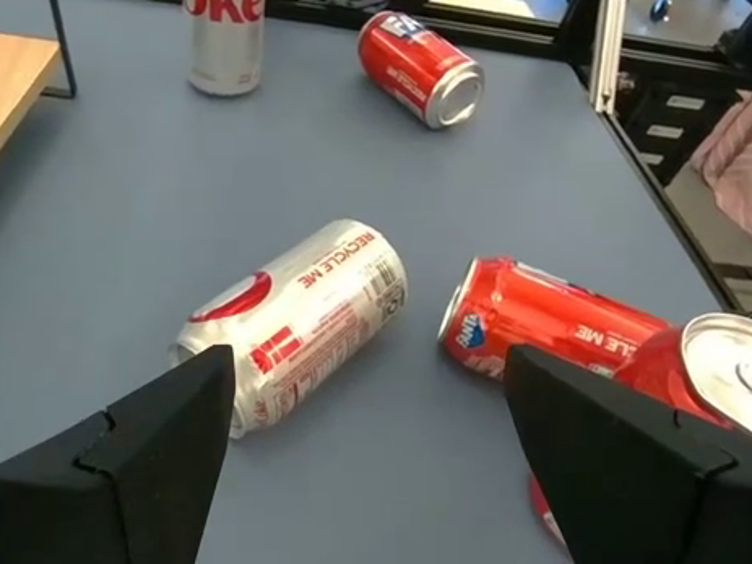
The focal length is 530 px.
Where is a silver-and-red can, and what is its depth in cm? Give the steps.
Pixel: (304, 311)
Edge pixels: (256, 272), (334, 370)
Apparent size = √((334 − 256)² + (370 − 272)²) = 125 px
True size ≈ 6.0 cm
Distance from the camera = focal length × true size ÷ apparent size = 530 × 6.0 ÷ 125 = 25.4 cm
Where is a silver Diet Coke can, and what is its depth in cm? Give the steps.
Pixel: (224, 2)
Edge pixels: (192, 37), (262, 37)
Apparent size = 262 − 192 = 70 px
True size ≈ 5.7 cm
Distance from the camera = focal length × true size ÷ apparent size = 530 × 5.7 ÷ 70 = 43.2 cm
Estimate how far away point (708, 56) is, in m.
0.663
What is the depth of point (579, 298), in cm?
27.1
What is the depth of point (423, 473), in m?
0.259
